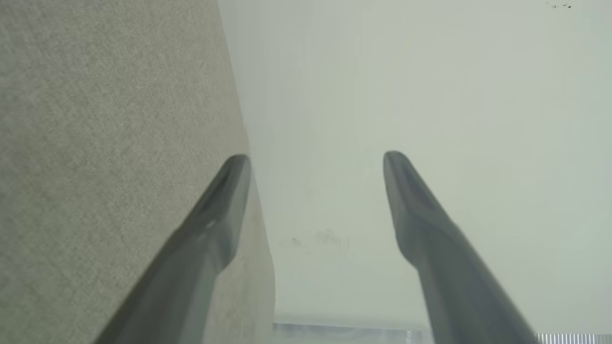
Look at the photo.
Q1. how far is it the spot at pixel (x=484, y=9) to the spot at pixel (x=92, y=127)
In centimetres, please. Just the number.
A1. 58.2

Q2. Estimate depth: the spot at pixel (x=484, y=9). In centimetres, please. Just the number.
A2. 51.3

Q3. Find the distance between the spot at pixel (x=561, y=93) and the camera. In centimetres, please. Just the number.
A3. 59.0

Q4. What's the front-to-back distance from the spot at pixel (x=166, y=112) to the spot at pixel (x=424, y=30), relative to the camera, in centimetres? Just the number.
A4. 31.9

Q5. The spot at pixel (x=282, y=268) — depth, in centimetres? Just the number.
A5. 103.8

